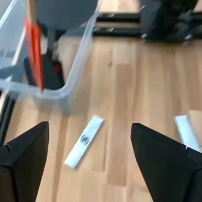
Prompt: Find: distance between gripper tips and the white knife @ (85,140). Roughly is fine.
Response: About 29 cm

